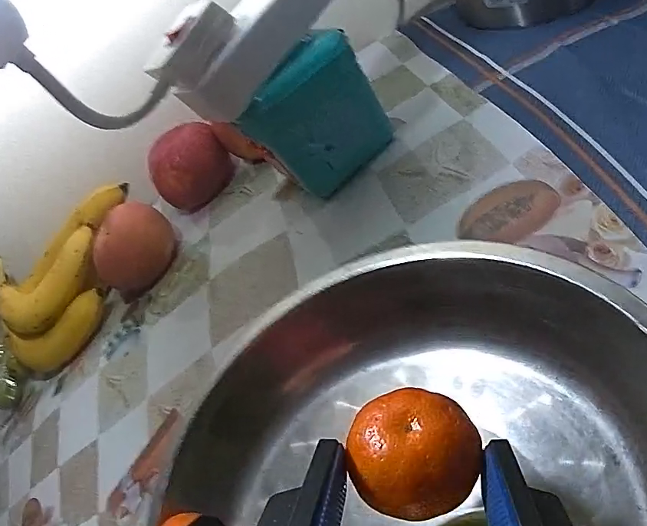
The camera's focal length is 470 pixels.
Do you think point x=221, y=330 or the bowl near x=603, y=320 is closer to the camera? Return JSON.
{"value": "bowl near x=603, y=320"}
How far into the scene is point x=106, y=219, counting from the camera (centimeters)? Return JSON.
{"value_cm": 36.7}
What's the length of the vector from the bowl near x=603, y=320 to point x=409, y=94 (centimeters)? Return JSON.
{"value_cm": 24.7}
